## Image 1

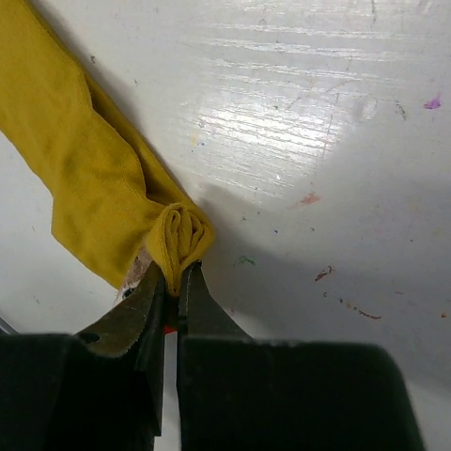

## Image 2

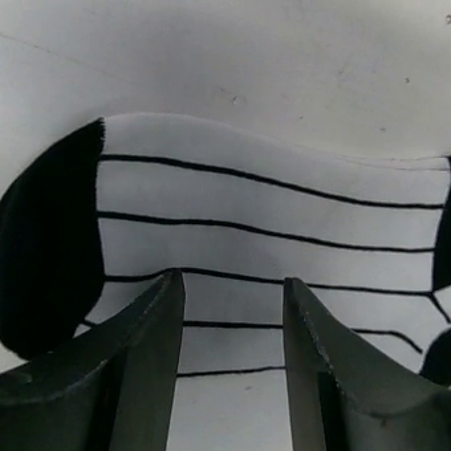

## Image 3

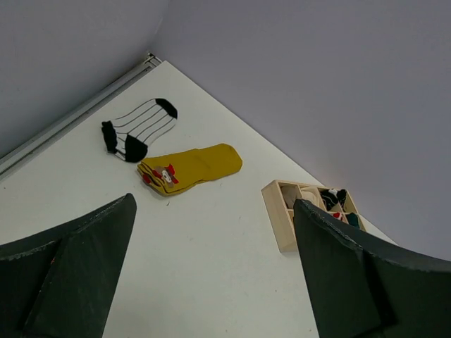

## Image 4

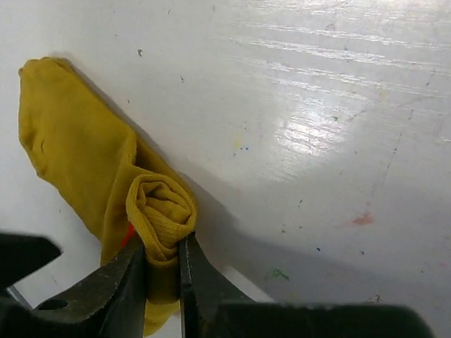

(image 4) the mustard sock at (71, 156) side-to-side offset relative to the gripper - left by 0.05 metres
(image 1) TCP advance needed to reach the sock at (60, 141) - 0.06 metres
